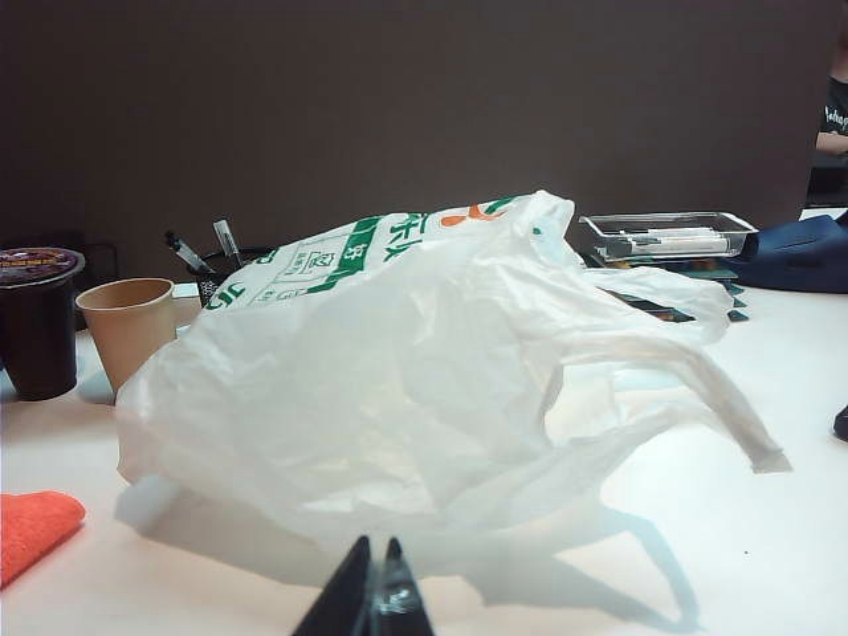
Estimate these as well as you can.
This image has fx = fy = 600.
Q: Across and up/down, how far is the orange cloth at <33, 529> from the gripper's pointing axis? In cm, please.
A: Left: 22.1 cm, then down: 19.1 cm.
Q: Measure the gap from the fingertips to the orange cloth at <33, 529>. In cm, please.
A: 34.1 cm.
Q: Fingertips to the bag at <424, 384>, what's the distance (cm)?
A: 21.7 cm.
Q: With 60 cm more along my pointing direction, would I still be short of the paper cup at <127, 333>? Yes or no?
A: No.
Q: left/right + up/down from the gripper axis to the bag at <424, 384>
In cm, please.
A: Right: 0.2 cm, then down: 10.2 cm.
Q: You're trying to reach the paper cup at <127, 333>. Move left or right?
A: Left.
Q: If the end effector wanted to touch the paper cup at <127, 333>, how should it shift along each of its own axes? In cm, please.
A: Left: 23.6 cm, then down: 16.0 cm, then forward: 34.3 cm.
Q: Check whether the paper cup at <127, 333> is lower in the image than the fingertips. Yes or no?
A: No.
